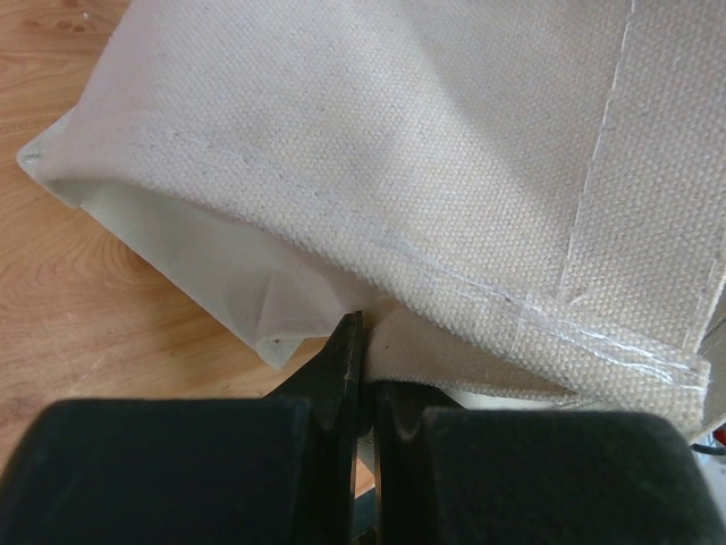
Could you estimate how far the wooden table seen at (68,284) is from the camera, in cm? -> 19.0
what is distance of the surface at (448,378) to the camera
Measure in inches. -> 3.5
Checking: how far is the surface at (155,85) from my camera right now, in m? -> 0.096
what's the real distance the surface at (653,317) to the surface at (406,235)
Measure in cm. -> 4.7
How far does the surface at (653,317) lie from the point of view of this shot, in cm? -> 7.8
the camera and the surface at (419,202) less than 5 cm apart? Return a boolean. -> False
